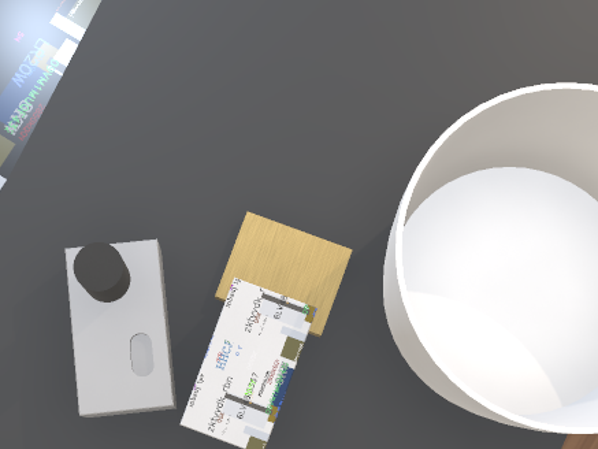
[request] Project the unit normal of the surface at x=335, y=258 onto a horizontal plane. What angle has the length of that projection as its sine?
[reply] approximately 0°
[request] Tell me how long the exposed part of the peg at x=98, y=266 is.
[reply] approximately 1.4 inches
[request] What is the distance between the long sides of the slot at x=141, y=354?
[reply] approximately 0.4 inches
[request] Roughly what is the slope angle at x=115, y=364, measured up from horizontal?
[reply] approximately 0°
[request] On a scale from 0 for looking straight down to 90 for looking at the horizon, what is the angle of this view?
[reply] approximately 14°
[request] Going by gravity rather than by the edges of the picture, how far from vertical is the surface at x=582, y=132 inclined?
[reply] approximately 5°
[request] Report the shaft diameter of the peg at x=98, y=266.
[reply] approximately 0.9 inches
